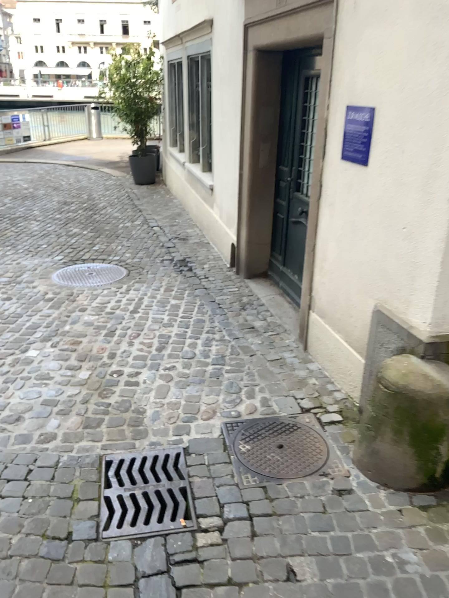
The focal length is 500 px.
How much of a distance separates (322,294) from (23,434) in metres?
1.86

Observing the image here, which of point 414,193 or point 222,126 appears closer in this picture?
point 414,193

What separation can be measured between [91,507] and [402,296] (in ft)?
5.37

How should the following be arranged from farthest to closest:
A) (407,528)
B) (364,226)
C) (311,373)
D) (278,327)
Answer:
(278,327)
(311,373)
(364,226)
(407,528)

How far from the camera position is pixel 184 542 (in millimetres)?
1933

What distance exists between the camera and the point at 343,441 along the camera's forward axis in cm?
252

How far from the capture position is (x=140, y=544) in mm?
1930

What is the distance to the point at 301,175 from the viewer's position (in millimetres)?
3967

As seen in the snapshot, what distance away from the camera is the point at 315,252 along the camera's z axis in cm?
311

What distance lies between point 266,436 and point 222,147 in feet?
10.6

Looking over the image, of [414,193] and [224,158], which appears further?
[224,158]

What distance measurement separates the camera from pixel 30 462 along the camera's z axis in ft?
7.60

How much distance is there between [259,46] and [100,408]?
2.92m

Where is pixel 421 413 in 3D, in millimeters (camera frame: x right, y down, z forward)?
(813, 499, 2068)

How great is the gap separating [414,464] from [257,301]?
2.37 meters

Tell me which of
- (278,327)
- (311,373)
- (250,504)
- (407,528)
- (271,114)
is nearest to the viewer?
(407,528)

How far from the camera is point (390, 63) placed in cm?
224

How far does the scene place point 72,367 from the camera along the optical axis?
10.5ft

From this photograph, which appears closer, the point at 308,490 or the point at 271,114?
the point at 308,490

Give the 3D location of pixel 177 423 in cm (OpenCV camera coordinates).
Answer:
(-25, 70, 270)

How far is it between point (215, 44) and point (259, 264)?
2.23 metres

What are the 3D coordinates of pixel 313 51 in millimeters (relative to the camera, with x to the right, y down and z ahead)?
(651, -1749, 3639)

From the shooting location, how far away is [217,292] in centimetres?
453
